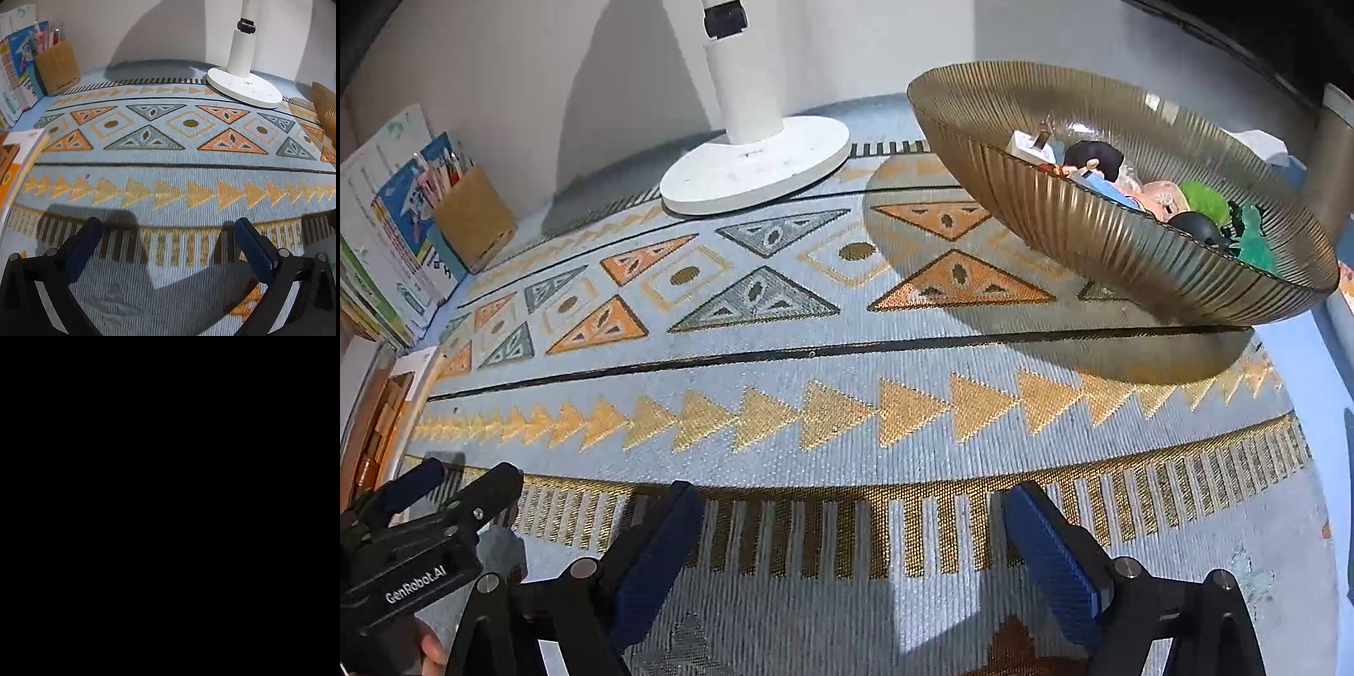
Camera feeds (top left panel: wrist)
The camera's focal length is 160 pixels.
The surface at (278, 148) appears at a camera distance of 16.5 centimeters.
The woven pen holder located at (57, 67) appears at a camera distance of 22.9 centimeters.
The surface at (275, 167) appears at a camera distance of 14.7 centimeters.
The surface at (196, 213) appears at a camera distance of 12.0 centimeters.
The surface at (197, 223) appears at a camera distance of 11.5 centimeters.
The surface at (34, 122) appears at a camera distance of 21.4 centimeters.
